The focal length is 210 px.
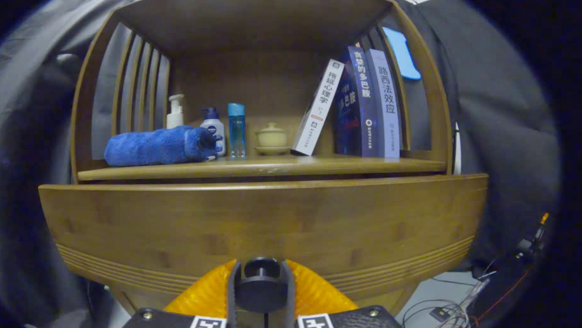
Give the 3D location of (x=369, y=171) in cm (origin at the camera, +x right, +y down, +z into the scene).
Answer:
(9.1, 0.9, 22.9)

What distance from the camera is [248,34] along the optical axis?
0.438m

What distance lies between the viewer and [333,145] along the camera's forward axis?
573 mm

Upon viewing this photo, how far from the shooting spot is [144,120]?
1.251 feet

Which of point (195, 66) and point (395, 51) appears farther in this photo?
point (395, 51)

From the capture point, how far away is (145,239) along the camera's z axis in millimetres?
135

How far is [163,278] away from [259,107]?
0.519 m

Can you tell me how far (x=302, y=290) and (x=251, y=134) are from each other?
0.503 meters

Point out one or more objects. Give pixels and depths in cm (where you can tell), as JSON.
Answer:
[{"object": "countertop", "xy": [358, 166]}, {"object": "round black knob", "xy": [261, 292], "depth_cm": 10.5}, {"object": "blue-capped bottle", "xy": [213, 128]}, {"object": "small lidded cup", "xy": [271, 136], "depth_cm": 45.9}, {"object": "rolled blue towel", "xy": [158, 145], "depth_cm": 25.1}, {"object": "white pump bottle", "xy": [176, 111], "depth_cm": 45.2}]

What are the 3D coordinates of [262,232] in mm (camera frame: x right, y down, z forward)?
(-21, 59, 148)

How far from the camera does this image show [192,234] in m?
0.141

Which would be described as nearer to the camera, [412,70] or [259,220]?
[259,220]

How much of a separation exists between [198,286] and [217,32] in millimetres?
582

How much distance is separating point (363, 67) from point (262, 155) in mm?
319

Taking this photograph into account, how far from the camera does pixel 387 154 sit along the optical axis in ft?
1.165

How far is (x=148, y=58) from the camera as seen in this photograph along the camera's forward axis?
0.356 metres

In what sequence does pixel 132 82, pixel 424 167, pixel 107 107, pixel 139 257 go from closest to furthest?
pixel 139 257 → pixel 424 167 → pixel 132 82 → pixel 107 107

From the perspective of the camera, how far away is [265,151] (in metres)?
0.460
